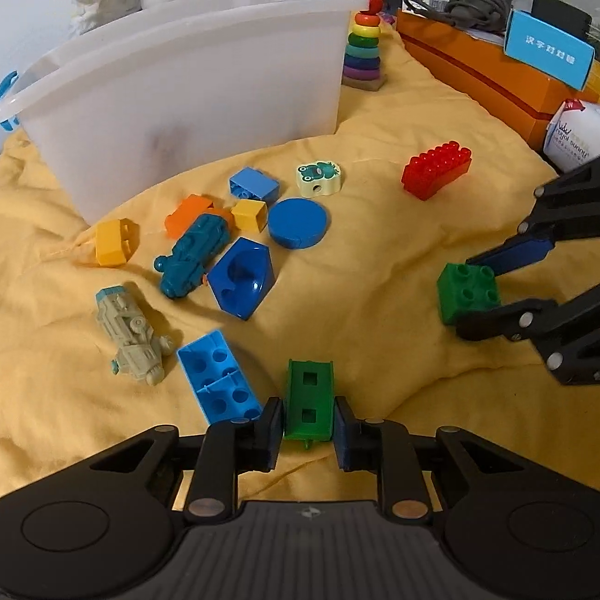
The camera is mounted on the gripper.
Query: would the blue disc at 297,223 be more than 72 mm across
Result: No
Query: Which is closest to the camera between the grey train at 135,335 and the frog block at 319,178?
Result: Weighing the grey train at 135,335 against the frog block at 319,178 for camera distance, the nearer is the grey train.
Query: Which lies at a shorter distance from the camera: the teal train at 195,256 or the green toy cart at 309,393?
Result: Checking the teal train at 195,256 against the green toy cart at 309,393, the one with less depth is the green toy cart.
Query: Which is the more faraway one, the green brick at 467,286 or the red brick at 437,169?
Result: Given the green brick at 467,286 and the red brick at 437,169, the farther one from the lens is the red brick.
Query: From where this photo was taken, how far away is the blue disc at 297,223?
Result: Judging by eye, the blue disc at 297,223 is 208 mm from the camera.
